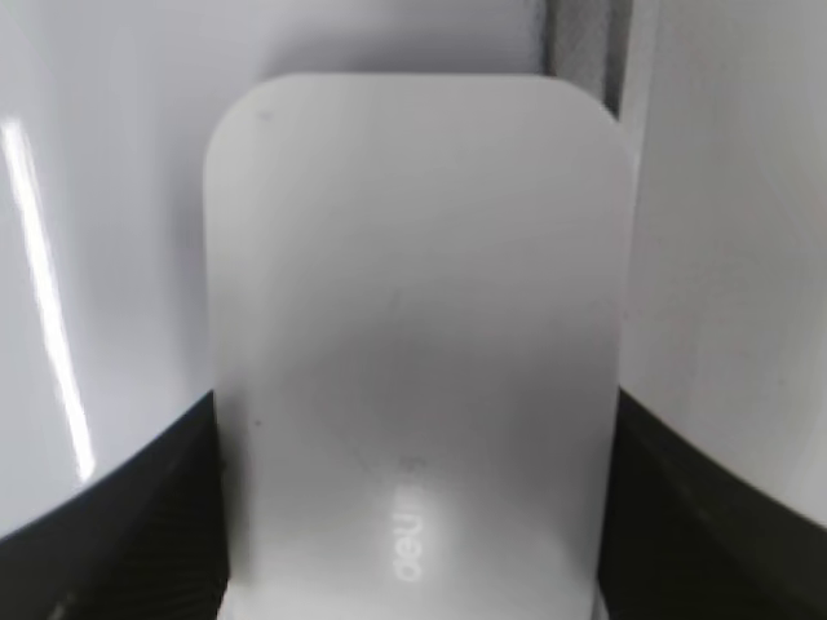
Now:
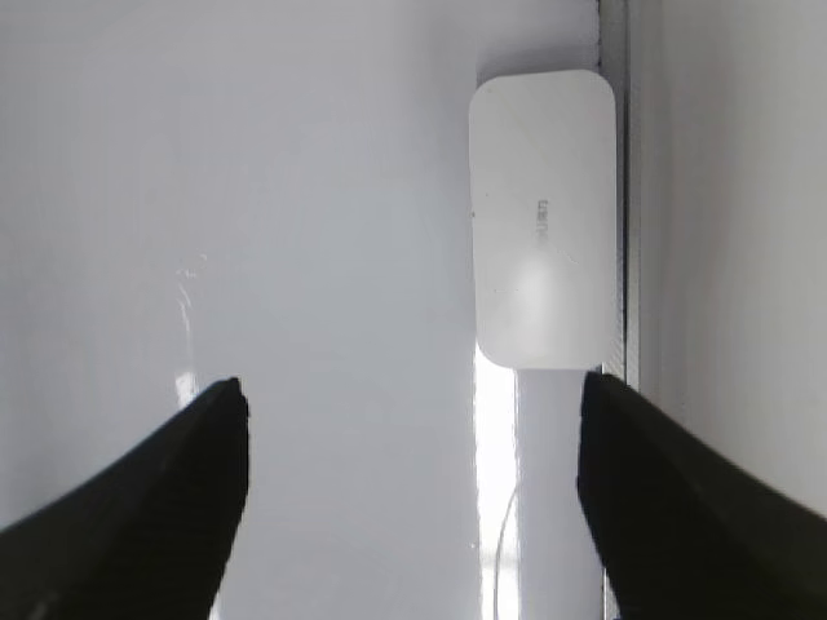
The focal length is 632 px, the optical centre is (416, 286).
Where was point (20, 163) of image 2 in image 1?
out of view
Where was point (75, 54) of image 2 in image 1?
out of view
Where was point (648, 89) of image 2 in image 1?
out of view
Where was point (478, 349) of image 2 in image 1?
out of view
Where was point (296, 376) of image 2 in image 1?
out of view
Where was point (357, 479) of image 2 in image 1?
out of view
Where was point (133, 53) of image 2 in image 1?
out of view
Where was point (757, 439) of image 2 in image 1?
out of view
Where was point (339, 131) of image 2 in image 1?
out of view
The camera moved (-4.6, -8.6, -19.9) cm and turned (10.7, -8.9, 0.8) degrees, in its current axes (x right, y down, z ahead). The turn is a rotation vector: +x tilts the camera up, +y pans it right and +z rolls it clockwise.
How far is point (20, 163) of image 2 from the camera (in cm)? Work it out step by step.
In image 1: out of view, so can't triangulate
Depth by eye ≈ 35.7 cm
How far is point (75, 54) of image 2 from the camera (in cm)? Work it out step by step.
In image 1: out of view, so can't triangulate
Depth by eye ≈ 34.1 cm
